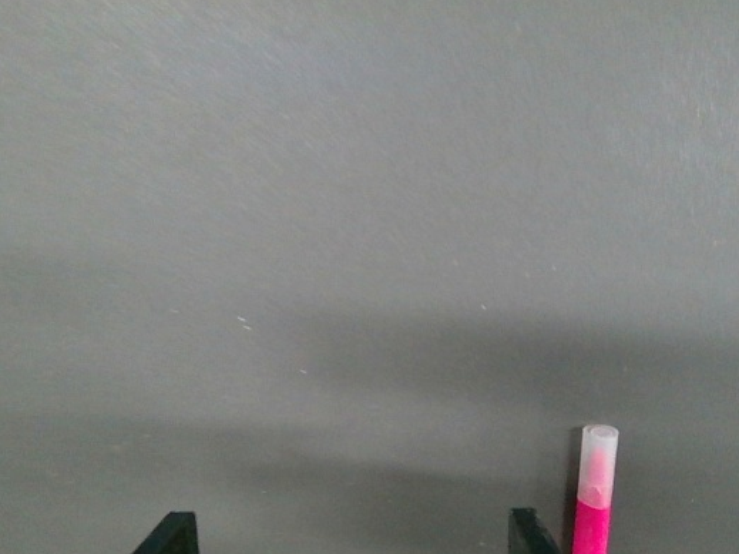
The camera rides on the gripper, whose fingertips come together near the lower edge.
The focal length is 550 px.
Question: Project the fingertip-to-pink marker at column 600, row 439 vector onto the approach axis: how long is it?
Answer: 8.3 cm

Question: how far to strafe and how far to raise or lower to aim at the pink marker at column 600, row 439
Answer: 10.4 cm to the right, then 1.0 cm up

